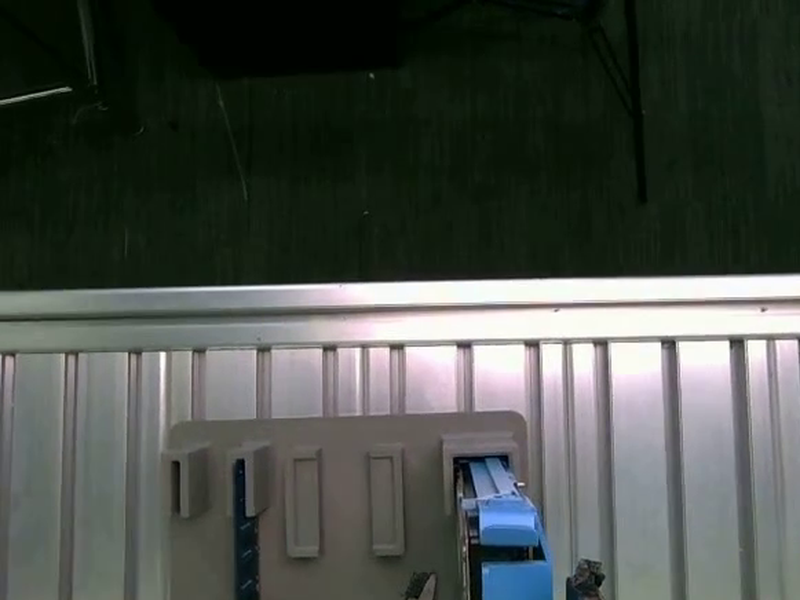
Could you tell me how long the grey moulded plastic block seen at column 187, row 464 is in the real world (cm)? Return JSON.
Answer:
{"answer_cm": 4}
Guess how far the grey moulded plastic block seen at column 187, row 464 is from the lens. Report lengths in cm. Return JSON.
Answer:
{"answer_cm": 29}
